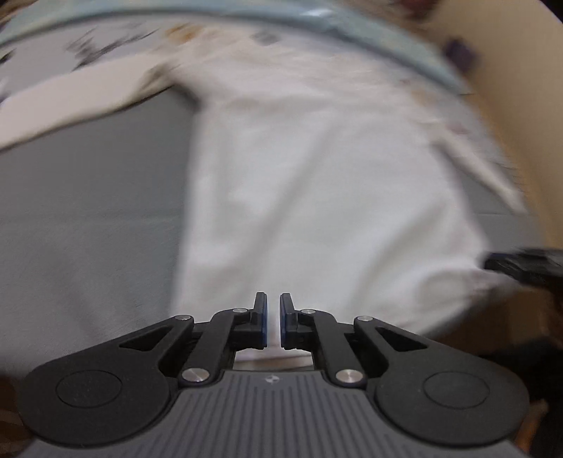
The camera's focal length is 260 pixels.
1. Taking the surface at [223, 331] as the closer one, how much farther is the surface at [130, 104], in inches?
5.7
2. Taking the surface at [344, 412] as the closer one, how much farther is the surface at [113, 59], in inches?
8.2
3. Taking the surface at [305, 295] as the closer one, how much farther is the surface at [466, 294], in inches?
2.4
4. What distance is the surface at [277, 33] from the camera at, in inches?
17.1
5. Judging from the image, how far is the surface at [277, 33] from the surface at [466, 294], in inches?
22.9
